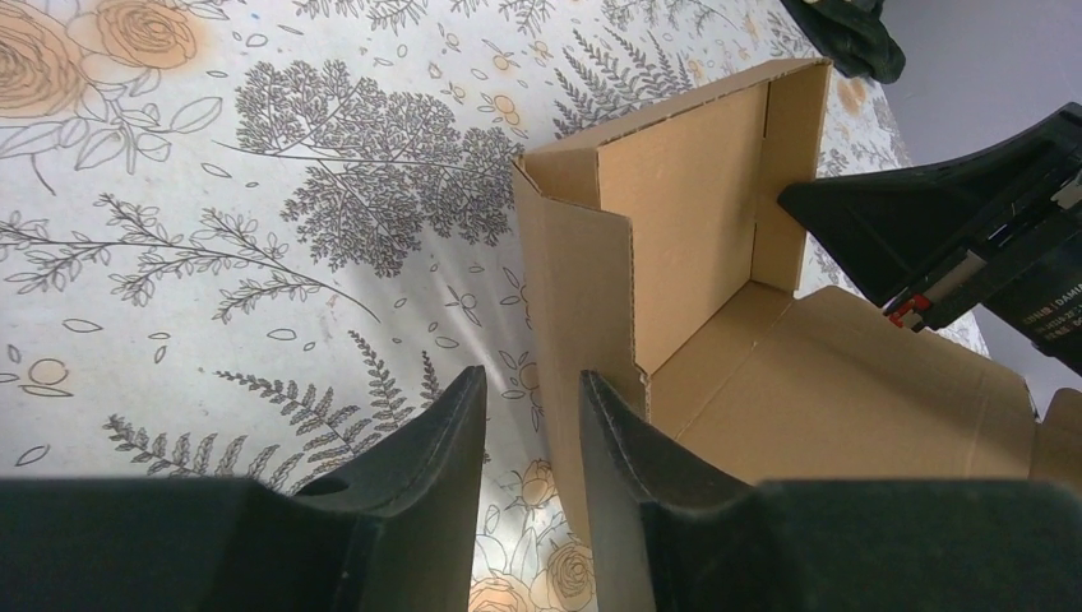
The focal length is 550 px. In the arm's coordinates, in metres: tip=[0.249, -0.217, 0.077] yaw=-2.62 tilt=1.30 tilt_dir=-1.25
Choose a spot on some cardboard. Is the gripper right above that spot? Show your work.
Cardboard: at (798, 392)
Going straight down, the gripper lands at: (428, 417)
Offset right in the image ≈ 0.166 m
Offset up in the image ≈ 0.022 m
Image right, in the arm's axes = (cos(yaw), sin(yaw)) = (cos(-2.62), sin(-2.62)) = (-0.867, -0.498)
Image up, in the arm's axes = (-sin(yaw), cos(yaw)) = (0.498, -0.867)
Move = offset right * image right + offset up * image up = 0.166 * (-0.867, -0.498) + 0.022 * (0.498, -0.867) = (-0.133, -0.102) m
Target = tip + move = (0.249, -0.217) + (-0.133, -0.102) = (0.116, -0.319) m
Distance to move = sqrt((-0.133)^2 + (-0.102)^2) = 0.168 m
Lined up (within 0.02 m)? 0.168 >= 0.02, so no
